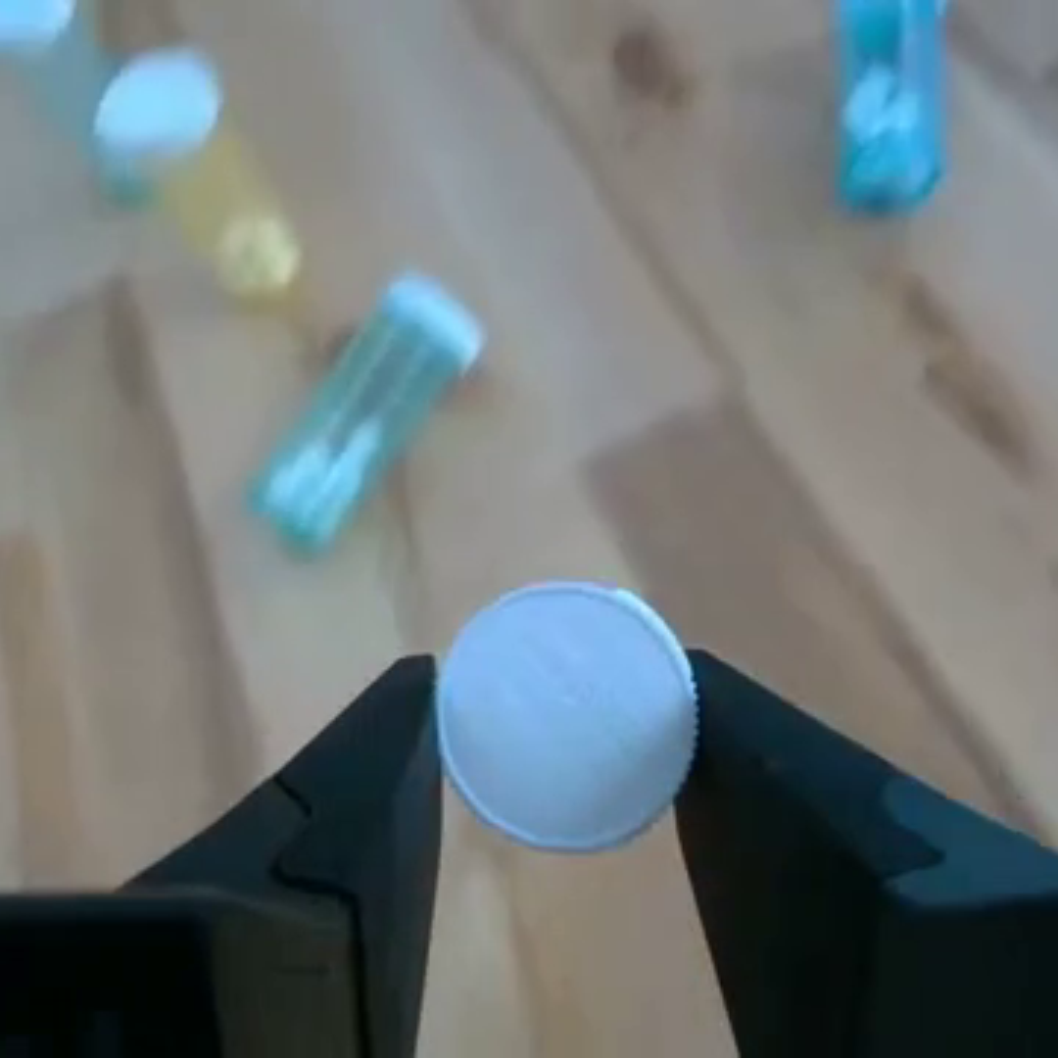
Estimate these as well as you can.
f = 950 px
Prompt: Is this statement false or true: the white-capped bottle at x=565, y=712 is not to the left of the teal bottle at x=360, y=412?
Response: true

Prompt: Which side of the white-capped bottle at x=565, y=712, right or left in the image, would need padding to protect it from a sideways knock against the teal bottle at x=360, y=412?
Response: left

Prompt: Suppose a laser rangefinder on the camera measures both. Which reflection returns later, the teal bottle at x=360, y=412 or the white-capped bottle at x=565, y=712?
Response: the teal bottle

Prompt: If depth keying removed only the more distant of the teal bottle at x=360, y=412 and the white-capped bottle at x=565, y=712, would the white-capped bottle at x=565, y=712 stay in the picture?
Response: yes

